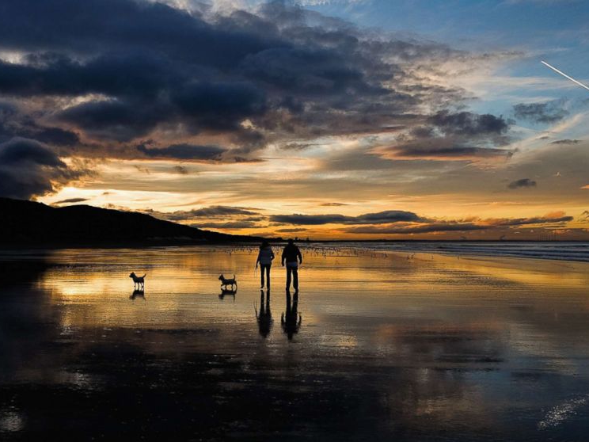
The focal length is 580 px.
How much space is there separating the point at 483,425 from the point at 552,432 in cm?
76

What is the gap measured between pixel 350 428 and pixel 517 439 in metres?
1.86

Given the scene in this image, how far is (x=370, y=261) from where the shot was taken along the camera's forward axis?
53829 millimetres

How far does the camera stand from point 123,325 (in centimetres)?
1428

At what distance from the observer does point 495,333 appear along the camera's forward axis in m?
13.3

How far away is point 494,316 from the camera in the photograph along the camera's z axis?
16279mm

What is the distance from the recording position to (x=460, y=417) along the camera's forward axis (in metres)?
7.01

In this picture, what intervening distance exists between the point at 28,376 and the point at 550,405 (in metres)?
7.71

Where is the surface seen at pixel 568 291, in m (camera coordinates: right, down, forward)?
(11.75, 3.02, 24.33)

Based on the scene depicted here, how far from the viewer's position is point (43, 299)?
20.3 meters

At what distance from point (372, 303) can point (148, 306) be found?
284 inches

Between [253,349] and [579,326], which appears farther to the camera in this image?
[579,326]

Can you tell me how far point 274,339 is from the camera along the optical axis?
40.8 ft

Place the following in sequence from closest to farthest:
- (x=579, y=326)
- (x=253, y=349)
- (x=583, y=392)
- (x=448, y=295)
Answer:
(x=583, y=392), (x=253, y=349), (x=579, y=326), (x=448, y=295)

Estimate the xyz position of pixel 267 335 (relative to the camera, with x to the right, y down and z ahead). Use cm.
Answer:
(-61, 256, 1296)

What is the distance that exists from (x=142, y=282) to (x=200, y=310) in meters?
6.59

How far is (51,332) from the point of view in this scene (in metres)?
13.3

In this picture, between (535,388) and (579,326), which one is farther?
(579,326)

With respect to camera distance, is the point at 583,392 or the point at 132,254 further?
the point at 132,254

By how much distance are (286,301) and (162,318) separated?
17.6 feet

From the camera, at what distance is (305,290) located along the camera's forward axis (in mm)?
23956

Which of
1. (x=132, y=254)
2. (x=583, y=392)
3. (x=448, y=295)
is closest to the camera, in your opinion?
(x=583, y=392)

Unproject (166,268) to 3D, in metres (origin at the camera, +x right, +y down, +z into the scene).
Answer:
(-8.50, 3.20, 38.91)
